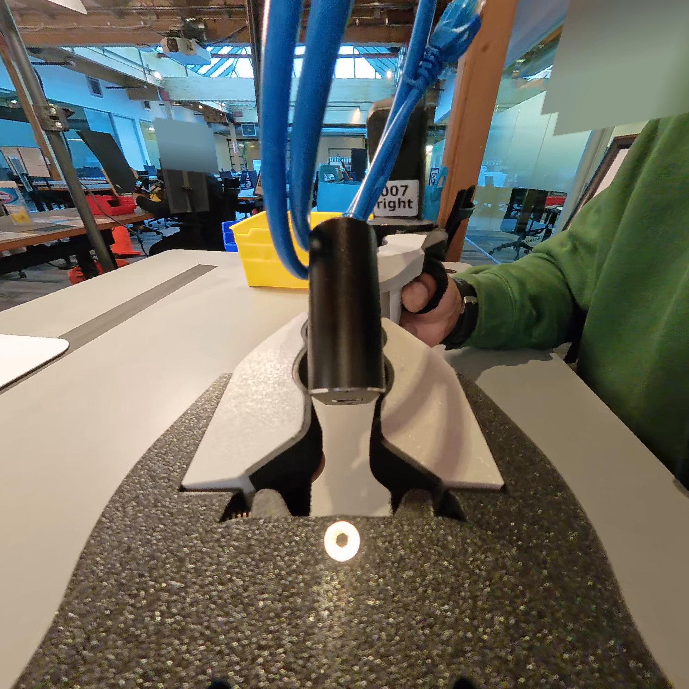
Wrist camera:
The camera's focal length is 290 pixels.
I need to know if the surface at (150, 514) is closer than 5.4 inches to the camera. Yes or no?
Yes.
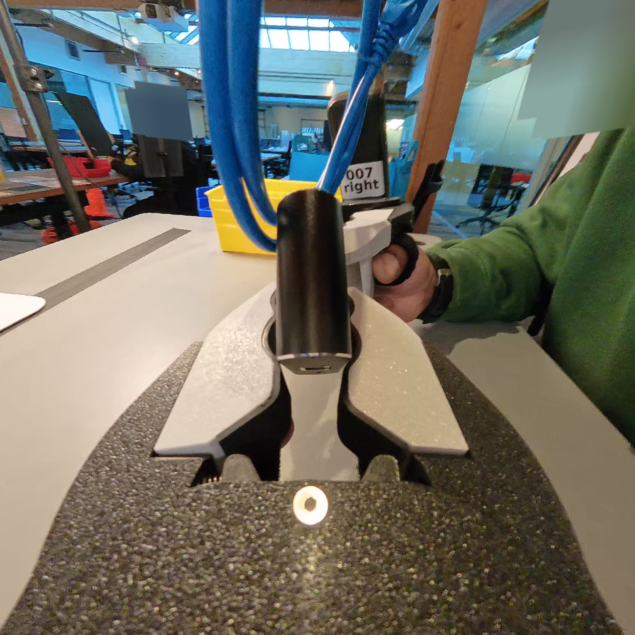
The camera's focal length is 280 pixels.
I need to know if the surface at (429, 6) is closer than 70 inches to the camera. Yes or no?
No.
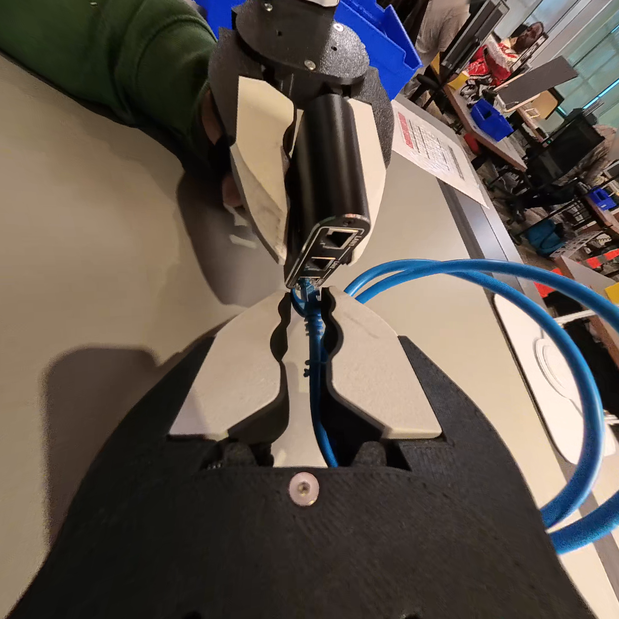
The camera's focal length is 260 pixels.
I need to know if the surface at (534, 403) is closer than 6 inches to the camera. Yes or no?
No.
